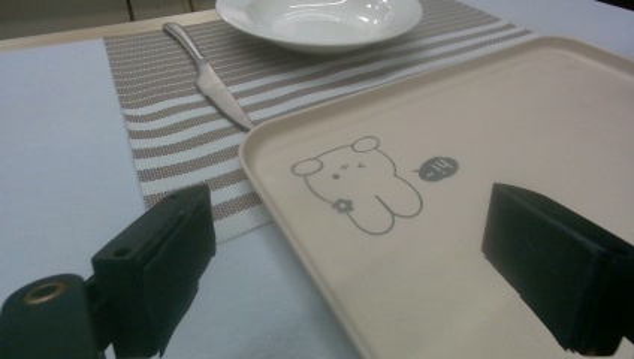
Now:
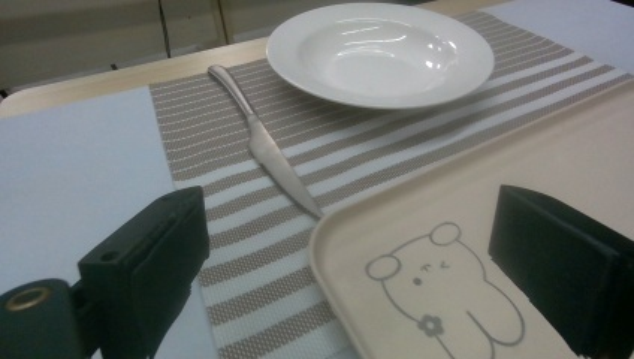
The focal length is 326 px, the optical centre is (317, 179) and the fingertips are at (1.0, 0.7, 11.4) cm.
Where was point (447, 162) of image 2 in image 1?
[372, 90]
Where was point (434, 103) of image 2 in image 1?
[371, 42]
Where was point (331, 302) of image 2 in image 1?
[259, 193]
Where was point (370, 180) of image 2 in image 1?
[304, 107]
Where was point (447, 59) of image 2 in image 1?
[384, 13]
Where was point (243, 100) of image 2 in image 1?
[194, 49]
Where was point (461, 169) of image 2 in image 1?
[386, 99]
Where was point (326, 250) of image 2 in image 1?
[257, 156]
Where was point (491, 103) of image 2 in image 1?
[421, 56]
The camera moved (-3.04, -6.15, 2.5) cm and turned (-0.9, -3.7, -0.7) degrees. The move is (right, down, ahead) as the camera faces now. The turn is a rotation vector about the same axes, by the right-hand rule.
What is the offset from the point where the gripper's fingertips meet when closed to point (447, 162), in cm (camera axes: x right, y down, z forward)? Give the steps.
Match in image 1: (372, 90)
Lens distortion: small
Corrected for the turn = (372, 90) rotated by (0.9, 3.7, 0.7) degrees = (395, 84)
Disparity in y = 84 − 162 = -78 px
Pixels from centre = 84 − 179 = -95 px
Depth = (focal length × move down − pixels from centre × move ahead) / disparity = (326 × (-6.15) − (-95) × 2.5) / (-78) = (-2004.9 − (-237.5)) / (-78) = -1767.4 / (-78) = 22.7 cm
Right of the camera = (x − centre x) × depth / focal length = (447 − 317) × 22.7 / 326 = 9.1 cm
Down from the camera = (y − centre y) × depth / focal length = (162 − 179) × 22.7 / 326 = -1.2 cm
Offset = (right, down, depth) − fingertips = (9.1, -1.2, 22.7) − (1.0, 0.7, 11.4) = (8.1, -1.9, 11.3) cm
Between the fingers? no
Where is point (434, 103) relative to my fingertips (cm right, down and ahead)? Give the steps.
Match in image 1: (371, 42)
Lens distortion: small
Corrected for the turn = (371, 42) rotated by (0.9, 3.7, 0.7) degrees = (395, 35)
Disparity in y = 35 − 103 = -68 px
Pixels from centre = 35 − 179 = -144 px
Depth = (focal length × move down − pixels from centre × move ahead) / disparity = (326 × (-6.15) − (-144) × 2.5) / (-68) = (-2004.9 − (-360)) / (-68) = -1644.9 / (-68) = 24.2 cm
Right of the camera = (x − centre x) × depth / focal length = (434 − 317) × 24.2 / 326 = 8.7 cm
Down from the camera = (y − centre y) × depth / focal length = (103 − 179) × 24.2 / 326 = -5.6 cm
Offset = (right, down, depth) − fingertips = (8.7, -5.6, 24.2) − (1.0, 0.7, 11.4) = (7.7, -6.3, 12.8) cm
Between the fingers? no
